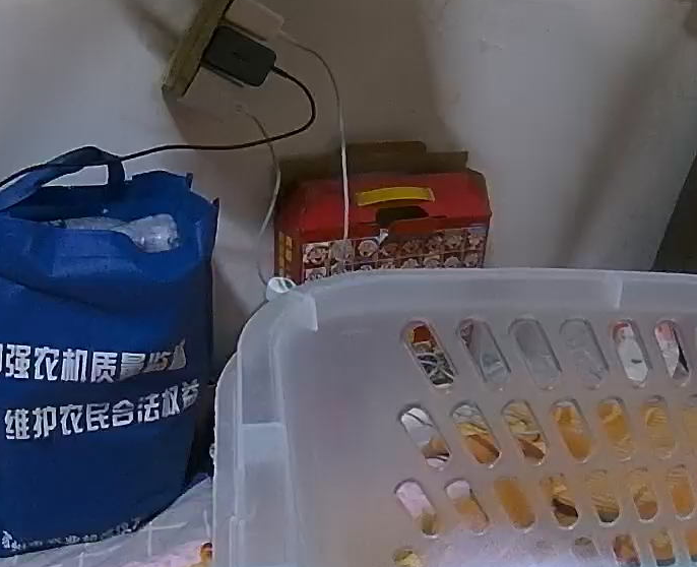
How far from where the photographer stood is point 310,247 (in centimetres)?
84.3

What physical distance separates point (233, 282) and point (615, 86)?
24.44 inches

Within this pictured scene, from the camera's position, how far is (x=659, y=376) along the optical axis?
0.759 feet

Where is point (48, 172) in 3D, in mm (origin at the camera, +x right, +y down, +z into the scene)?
(-286, -118, 692)

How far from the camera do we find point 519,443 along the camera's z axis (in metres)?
0.23

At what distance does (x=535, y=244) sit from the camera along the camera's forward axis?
3.560ft

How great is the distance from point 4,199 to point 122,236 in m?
0.13

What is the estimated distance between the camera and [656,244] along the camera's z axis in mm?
1213

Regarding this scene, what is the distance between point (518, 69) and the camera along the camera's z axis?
951mm

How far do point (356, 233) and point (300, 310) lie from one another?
669 millimetres

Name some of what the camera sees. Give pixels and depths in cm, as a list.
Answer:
- translucent laundry basket (279, 506): 13.2 cm
- blue tote bag (86, 364): 63.5 cm
- red gift box (381, 222): 87.6 cm

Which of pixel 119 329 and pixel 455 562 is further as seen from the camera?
pixel 119 329

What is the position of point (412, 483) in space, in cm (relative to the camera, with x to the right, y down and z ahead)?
(1.9, 5.9, 22.1)

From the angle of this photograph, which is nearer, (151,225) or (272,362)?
(272,362)

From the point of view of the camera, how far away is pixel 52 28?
26.14 inches

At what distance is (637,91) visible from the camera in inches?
41.77

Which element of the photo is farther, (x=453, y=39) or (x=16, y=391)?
(x=453, y=39)

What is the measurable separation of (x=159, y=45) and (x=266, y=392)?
647 millimetres
